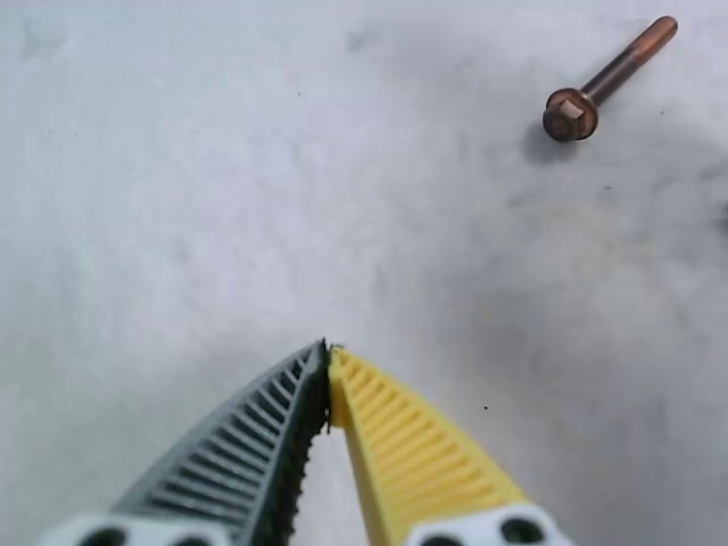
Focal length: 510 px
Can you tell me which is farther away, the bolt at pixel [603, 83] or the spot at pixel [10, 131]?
the spot at pixel [10, 131]
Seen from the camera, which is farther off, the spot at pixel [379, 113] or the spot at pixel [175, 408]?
the spot at pixel [379, 113]
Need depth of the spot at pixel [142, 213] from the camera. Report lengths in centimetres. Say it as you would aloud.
twenty centimetres
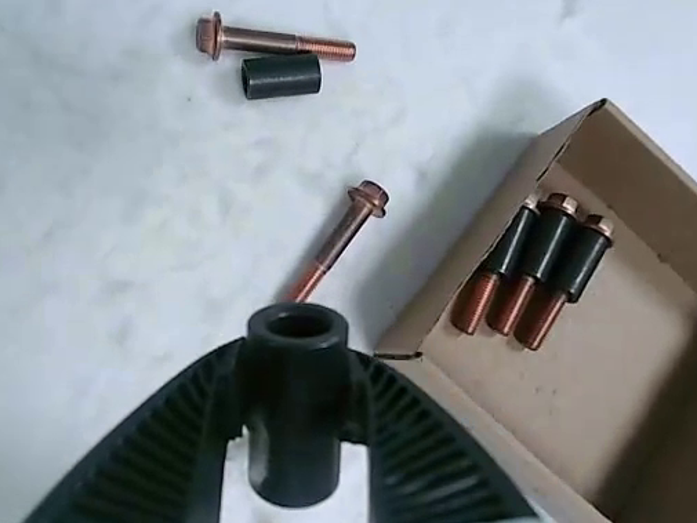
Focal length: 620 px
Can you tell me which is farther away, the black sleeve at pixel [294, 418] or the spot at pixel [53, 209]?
the spot at pixel [53, 209]
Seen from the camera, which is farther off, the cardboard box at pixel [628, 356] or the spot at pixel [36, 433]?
the cardboard box at pixel [628, 356]
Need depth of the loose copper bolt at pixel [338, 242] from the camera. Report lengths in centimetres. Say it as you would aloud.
twenty-eight centimetres
